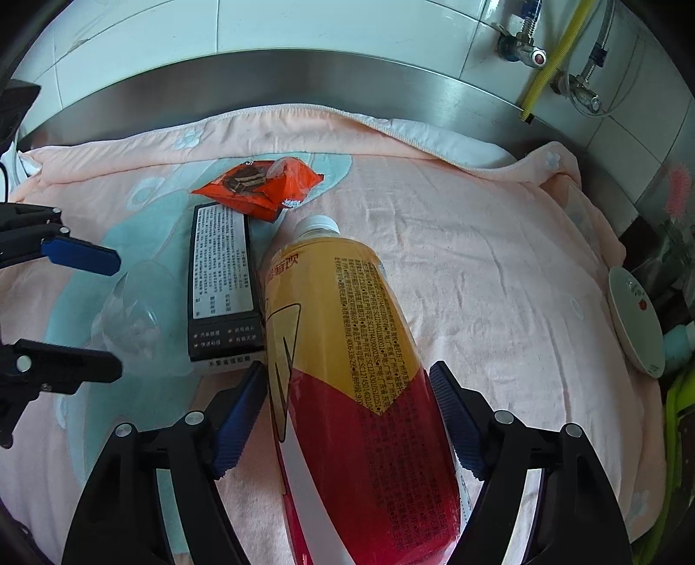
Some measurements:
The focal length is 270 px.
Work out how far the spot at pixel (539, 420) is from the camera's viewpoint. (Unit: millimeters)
144
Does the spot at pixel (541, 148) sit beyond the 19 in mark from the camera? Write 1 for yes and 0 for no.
0
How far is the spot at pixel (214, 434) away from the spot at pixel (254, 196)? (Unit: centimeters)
15.2
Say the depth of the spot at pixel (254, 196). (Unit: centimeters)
16.8
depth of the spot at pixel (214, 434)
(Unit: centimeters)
6.6
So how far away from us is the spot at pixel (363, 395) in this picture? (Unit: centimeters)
7.9
